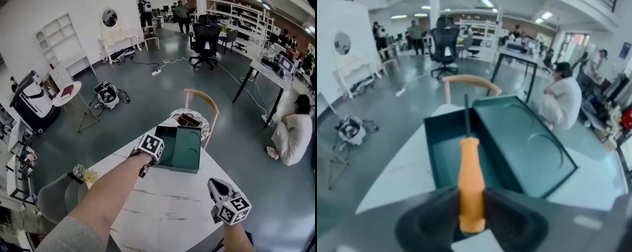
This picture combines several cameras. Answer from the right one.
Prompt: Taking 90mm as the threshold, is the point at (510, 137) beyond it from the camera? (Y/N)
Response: Y

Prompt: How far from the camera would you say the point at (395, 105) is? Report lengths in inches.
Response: 57.3in

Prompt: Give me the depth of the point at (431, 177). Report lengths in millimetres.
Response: 198mm

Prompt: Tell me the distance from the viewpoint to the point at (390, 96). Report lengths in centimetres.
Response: 160.4cm

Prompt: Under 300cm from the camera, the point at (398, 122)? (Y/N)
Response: Y

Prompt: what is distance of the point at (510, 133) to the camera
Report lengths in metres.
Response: 0.201m

